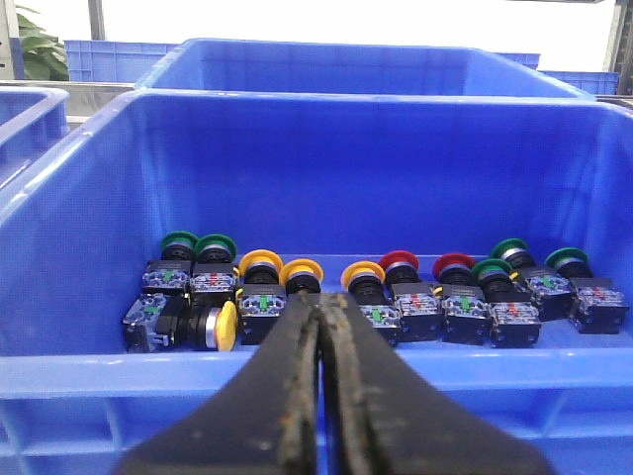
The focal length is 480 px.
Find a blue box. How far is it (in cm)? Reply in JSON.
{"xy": [34, 124], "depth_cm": 33.8}
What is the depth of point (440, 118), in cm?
42.5
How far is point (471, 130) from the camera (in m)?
0.43
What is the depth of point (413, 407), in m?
0.07
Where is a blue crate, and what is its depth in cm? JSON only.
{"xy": [223, 64], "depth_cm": 70.8}
